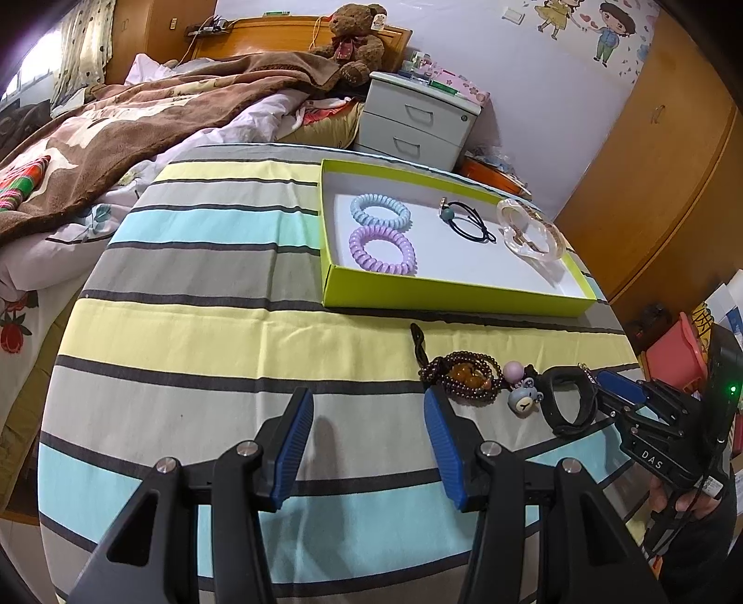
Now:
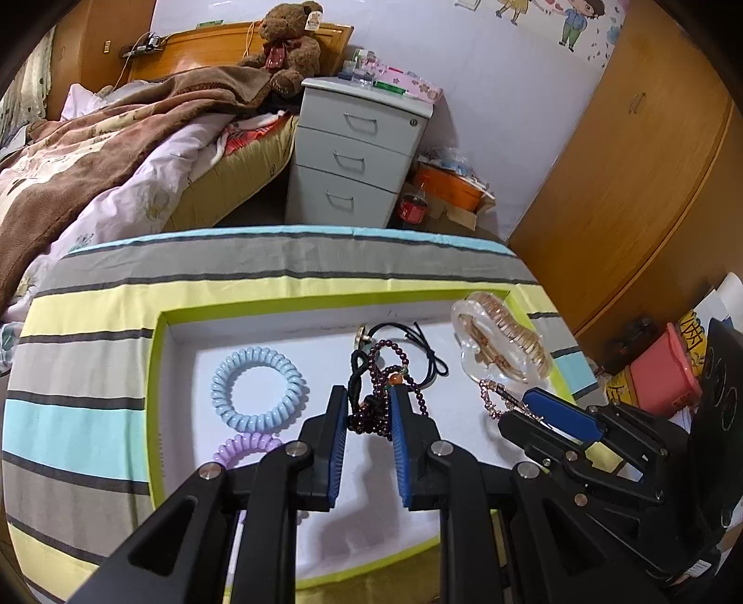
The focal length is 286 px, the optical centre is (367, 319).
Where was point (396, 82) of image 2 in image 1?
[449, 83]
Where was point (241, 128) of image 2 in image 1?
[315, 106]
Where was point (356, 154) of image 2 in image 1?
[413, 140]
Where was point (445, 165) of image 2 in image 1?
[489, 161]
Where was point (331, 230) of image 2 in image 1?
[414, 164]
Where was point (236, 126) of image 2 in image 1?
[311, 104]
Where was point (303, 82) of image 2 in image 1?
[371, 74]
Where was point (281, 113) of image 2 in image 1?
[348, 99]
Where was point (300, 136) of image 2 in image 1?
[365, 120]
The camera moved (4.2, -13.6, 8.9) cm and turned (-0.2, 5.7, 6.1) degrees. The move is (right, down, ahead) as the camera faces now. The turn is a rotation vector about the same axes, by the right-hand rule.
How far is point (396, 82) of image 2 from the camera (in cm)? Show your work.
Match in image 1: (449, 83)
Lens distortion: too large to triangulate
Depth by eye ≈ 79.1 cm
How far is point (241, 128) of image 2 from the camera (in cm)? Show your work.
Match in image 1: (315, 106)
Lens distortion: too large to triangulate
Depth by eye ≈ 62.8 cm
